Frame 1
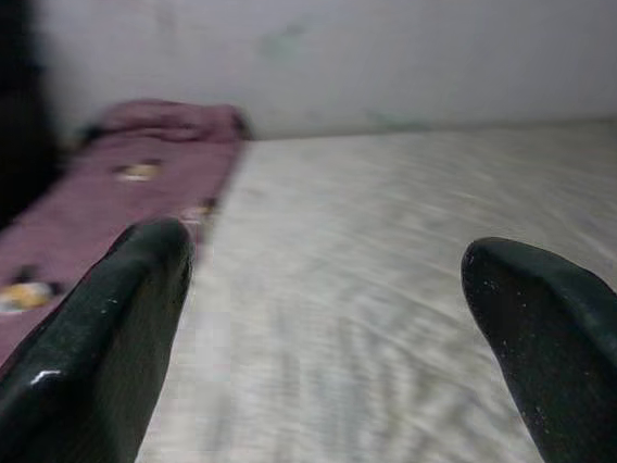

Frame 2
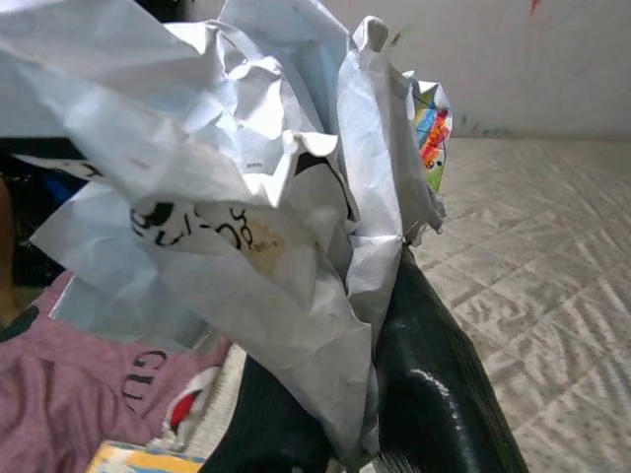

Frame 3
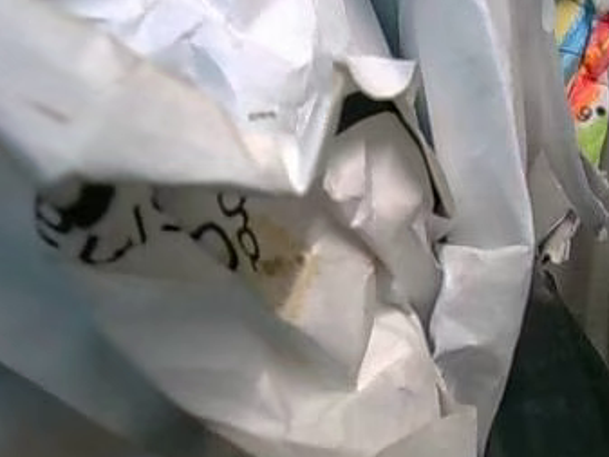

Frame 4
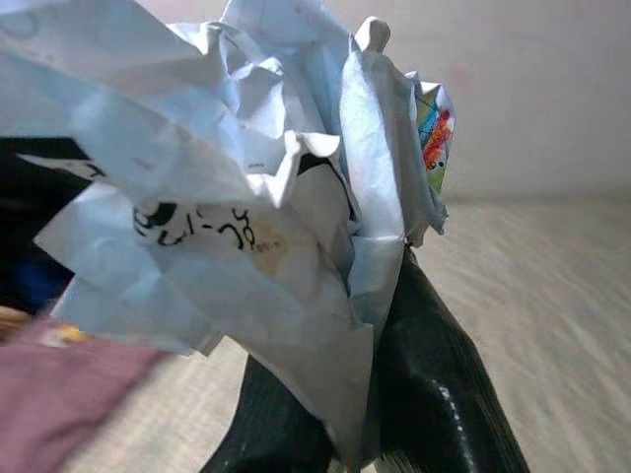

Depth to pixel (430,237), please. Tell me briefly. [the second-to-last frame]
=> About 6.6cm.
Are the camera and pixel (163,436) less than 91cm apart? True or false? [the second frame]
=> true
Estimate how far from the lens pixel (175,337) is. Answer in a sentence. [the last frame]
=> That's 6.7cm.
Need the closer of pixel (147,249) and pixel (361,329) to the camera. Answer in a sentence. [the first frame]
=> Pixel (147,249) is in front.
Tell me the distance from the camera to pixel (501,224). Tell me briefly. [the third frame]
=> Roughly 6.5cm.
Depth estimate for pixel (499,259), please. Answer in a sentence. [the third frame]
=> The depth is 6.5cm.
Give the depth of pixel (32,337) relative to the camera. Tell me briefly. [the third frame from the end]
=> Around 60.7cm.
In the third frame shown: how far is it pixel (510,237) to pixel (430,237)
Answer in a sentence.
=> I'd say 0.7cm.
